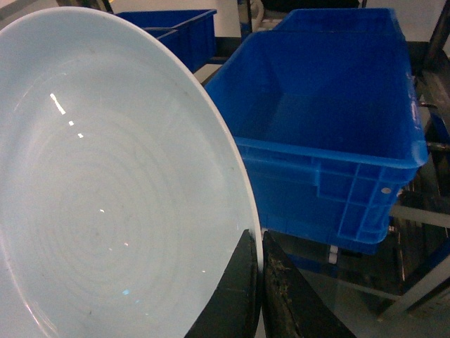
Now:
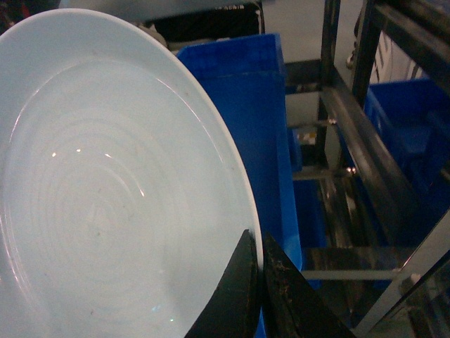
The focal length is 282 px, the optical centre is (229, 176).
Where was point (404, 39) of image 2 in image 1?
out of view
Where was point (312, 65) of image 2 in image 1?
[418, 46]
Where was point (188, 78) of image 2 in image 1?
on the gripper
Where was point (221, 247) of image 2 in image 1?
moved
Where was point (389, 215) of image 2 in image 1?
out of view
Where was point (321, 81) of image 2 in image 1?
[423, 66]
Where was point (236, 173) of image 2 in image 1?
moved
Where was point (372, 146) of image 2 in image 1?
out of view
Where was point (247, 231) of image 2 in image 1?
on the gripper
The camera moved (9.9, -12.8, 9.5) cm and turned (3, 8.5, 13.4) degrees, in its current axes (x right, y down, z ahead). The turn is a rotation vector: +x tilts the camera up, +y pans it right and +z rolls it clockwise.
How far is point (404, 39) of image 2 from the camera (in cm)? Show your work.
In image 1: out of view, so can't triangulate
Depth by eye: about 60.6 cm
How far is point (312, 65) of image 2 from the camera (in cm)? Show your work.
In image 1: (418, 46)
Lens distortion: small
Without the rotation = (418, 46) rotated by (-3, -8.5, -13.4) degrees = (330, 41)
Shift in y = 41 - 65 = -24 px
Pixels from centre = 41 - 176 = -135 px
Depth = (focal length * move down - pixels from centre * move ahead) / shift = (282 * (-12.8) - (-135) * 9.5) / (-24) = (-3609.6 - (-1282.5)) / (-24) = -2327.1 / (-24) = 97.0 cm
